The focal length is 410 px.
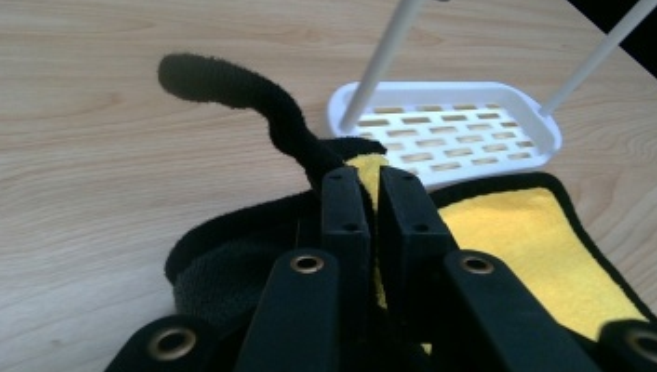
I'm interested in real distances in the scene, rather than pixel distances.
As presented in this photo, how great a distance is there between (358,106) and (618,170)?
0.248 m

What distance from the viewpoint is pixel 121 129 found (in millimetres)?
189

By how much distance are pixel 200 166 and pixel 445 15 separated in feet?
0.974

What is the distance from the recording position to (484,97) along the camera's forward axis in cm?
27.7

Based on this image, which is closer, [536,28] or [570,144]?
[570,144]

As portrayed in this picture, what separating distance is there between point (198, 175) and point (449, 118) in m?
0.159

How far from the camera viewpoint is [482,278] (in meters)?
0.067

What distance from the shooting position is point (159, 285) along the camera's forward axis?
15.4 cm

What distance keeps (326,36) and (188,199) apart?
6.83 inches

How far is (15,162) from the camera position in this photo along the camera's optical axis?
0.537 feet

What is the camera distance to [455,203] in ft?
0.722

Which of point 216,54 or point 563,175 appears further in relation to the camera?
point 563,175

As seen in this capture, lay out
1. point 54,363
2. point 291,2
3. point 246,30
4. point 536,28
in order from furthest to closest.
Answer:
point 536,28, point 291,2, point 246,30, point 54,363

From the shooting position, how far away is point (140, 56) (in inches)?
8.68

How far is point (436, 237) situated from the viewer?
0.247 ft

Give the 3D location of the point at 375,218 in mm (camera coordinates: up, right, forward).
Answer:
(-8, 11, 99)

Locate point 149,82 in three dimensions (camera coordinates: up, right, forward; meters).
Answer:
(0.055, -0.095, 0.212)

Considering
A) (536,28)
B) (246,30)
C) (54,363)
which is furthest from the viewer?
(536,28)

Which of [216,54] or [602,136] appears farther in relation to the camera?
[602,136]

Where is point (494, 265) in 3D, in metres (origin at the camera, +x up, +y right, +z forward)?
(-0.014, 0.029, 0.071)

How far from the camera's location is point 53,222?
0.155 metres

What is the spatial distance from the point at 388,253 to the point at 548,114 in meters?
0.233

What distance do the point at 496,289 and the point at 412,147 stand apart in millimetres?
170
